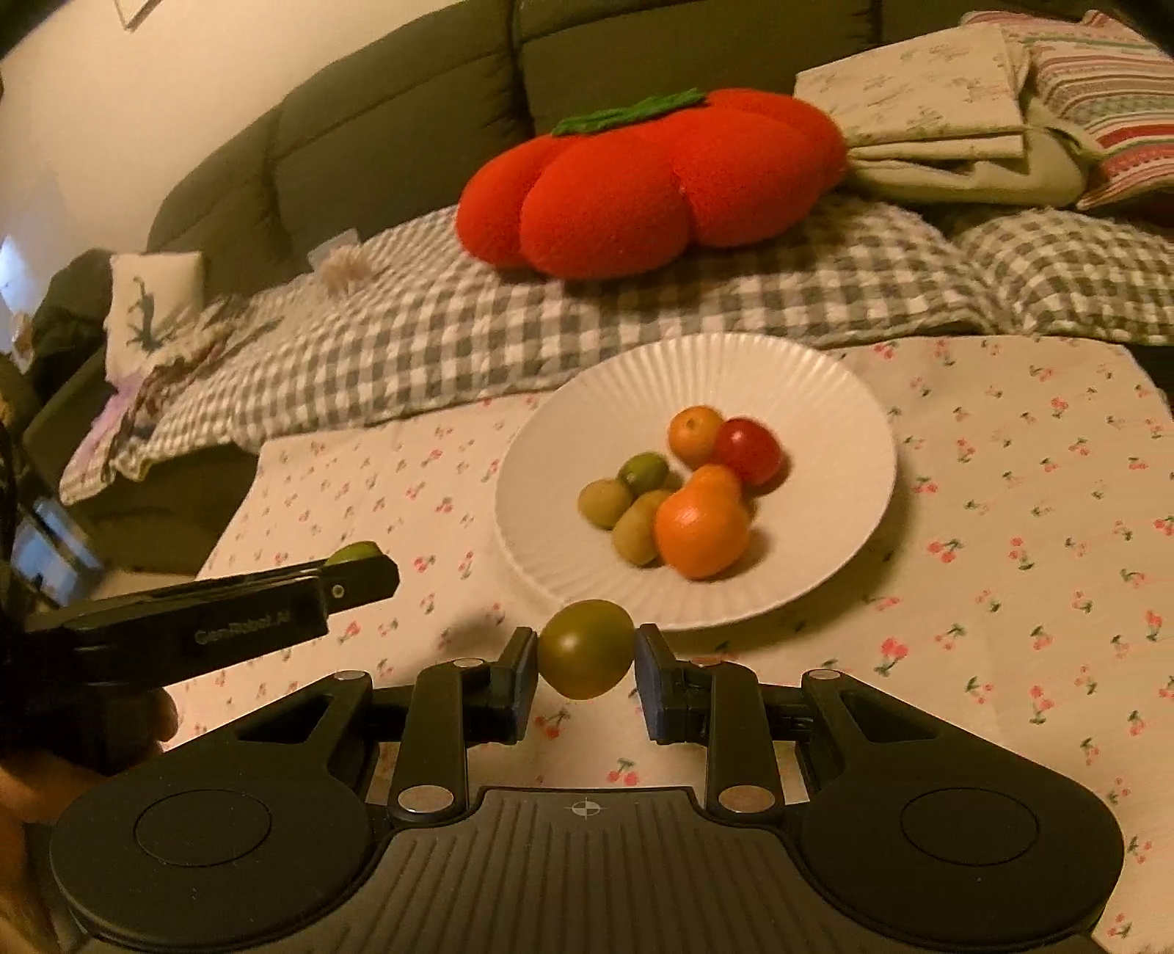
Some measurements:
Suppose the small orange at pixel <695, 428> were placed in the green fruit at pixel <588, 641>'s spot. Would it appear larger in the camera image than it does now?

Yes.

Trimming the image from the bottom edge upward, which of the olive-green fruit at pixel <646, 472> or the green fruit at pixel <588, 641> stays visible longer?

The olive-green fruit.

